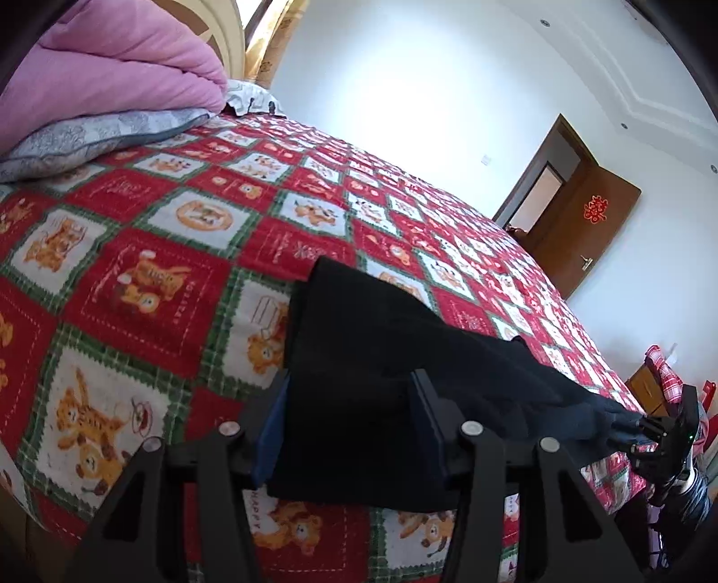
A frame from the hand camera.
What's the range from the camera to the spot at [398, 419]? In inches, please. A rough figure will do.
Approximately 5 inches

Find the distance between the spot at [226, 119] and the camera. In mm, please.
Approximately 547 millimeters

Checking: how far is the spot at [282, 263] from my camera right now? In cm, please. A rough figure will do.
Approximately 21 centimeters

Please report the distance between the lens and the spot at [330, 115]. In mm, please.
Approximately 1825 millimeters

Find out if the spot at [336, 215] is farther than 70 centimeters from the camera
No

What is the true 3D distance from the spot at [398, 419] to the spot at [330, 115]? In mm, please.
Approximately 2337 millimeters

